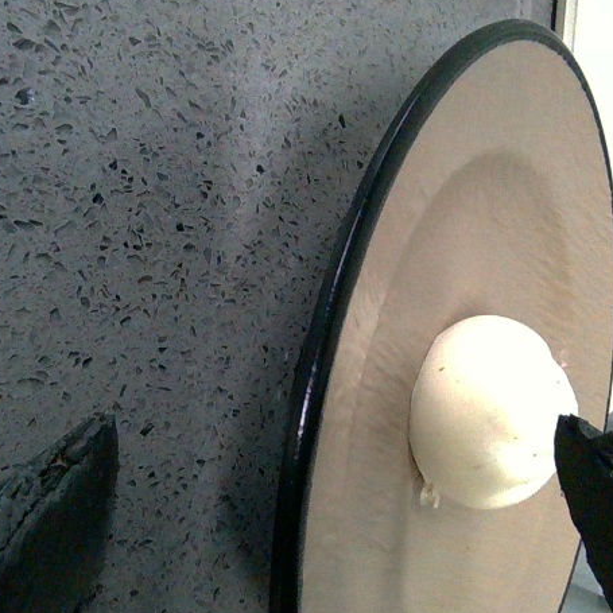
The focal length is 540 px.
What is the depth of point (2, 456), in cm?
9.7
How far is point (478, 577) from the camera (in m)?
0.198
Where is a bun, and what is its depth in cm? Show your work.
Pixel: (487, 414)
Edge pixels: (486, 510), (500, 316)
Apparent span = sqrt((500 - 486)^2 + (510 - 316)^2) = 195 px
Real span: about 5.5 cm
Distance from the camera = focal length * real span / apparent span = 540 * 5.5 / 195 = 15.2 cm
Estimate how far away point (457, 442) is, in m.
0.144
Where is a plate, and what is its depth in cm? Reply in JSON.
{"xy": [377, 425], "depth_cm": 14.9}
